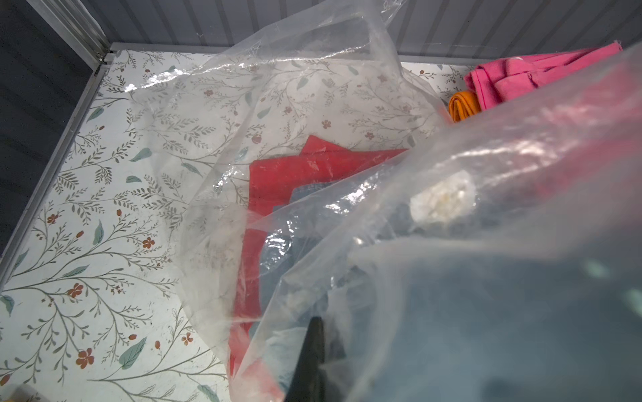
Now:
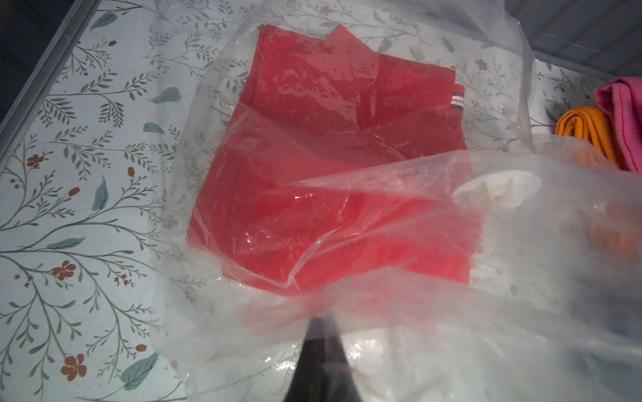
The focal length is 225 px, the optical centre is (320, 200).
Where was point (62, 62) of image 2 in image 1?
[69, 148]
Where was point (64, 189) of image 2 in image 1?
[72, 234]
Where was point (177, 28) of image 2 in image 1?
[146, 107]
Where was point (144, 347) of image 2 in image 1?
[135, 336]
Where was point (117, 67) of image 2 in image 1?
[105, 143]
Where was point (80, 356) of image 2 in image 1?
[89, 349]
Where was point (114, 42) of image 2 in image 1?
[103, 127]
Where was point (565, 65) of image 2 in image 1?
[455, 62]
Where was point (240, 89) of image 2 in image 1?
[194, 138]
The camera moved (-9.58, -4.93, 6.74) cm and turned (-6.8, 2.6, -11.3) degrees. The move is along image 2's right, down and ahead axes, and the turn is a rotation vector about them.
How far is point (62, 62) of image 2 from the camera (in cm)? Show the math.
In image 1: (69, 148)
Lens distortion: small, but non-square pixels can throw off triangulation
Depth by eye ≈ 24.4 cm
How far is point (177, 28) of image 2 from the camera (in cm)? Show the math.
In image 1: (146, 107)
Lens distortion: small, but non-square pixels can throw off triangulation
Depth by eye ≈ 27.2 cm
